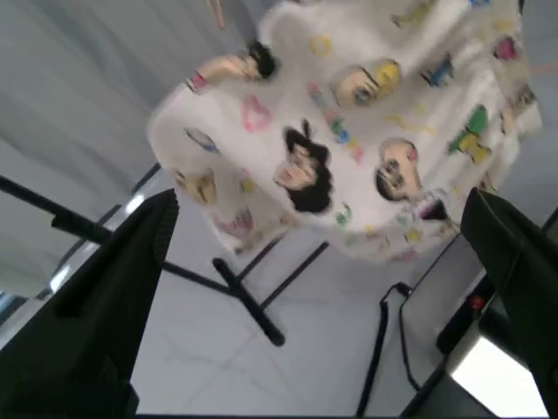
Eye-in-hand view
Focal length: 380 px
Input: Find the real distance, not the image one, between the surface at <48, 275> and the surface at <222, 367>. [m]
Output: 0.96
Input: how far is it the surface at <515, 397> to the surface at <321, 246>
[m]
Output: 0.96
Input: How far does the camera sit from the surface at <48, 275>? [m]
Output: 1.67
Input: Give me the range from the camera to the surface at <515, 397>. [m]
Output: 0.31
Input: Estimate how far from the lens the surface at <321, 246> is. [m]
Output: 1.27
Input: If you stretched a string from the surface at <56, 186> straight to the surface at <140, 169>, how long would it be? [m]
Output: 0.34
